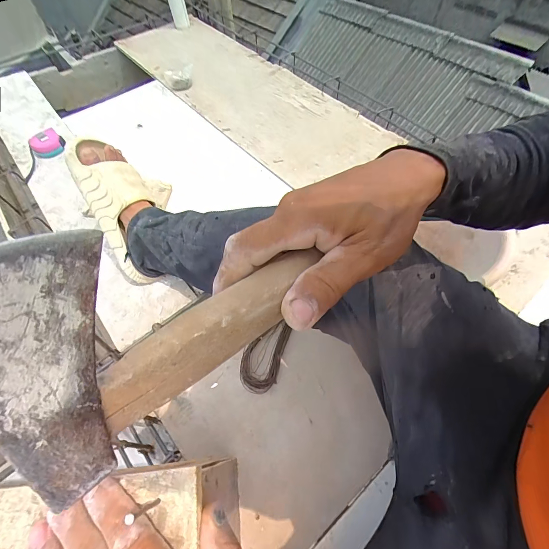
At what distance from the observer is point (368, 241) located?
18.5cm

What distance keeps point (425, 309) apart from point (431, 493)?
0.192 metres

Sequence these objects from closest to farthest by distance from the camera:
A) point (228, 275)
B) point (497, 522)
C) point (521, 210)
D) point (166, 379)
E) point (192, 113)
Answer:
point (166, 379)
point (228, 275)
point (521, 210)
point (497, 522)
point (192, 113)

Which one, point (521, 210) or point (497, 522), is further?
point (497, 522)

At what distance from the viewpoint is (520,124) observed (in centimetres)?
27.4

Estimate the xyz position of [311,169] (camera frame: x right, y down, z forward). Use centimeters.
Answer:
(9.8, -27.5, 83.9)

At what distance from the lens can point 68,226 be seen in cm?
77.9

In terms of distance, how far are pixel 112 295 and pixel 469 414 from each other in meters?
0.639

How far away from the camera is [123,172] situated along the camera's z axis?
607mm

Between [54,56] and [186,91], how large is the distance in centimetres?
62.8

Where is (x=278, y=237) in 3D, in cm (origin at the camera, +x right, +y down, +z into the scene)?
(0.2, -2.1, 18.2)

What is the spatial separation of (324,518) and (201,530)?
0.334 m

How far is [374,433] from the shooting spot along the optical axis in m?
0.515

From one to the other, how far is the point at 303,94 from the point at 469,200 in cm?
91.6

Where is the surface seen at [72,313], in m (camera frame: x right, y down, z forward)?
(-0.069, 0.013, 0.109)

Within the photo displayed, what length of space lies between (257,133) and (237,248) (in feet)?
2.791

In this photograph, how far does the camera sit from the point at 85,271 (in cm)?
11.0

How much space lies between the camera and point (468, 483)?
33.1 centimetres

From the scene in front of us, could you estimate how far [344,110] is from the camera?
93.4cm

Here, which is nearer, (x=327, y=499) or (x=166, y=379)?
(x=166, y=379)

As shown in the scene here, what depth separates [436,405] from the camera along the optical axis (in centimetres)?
34.4

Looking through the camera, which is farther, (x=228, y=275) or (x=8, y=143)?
(x=8, y=143)

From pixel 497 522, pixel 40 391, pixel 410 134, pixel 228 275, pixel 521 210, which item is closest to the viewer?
pixel 40 391
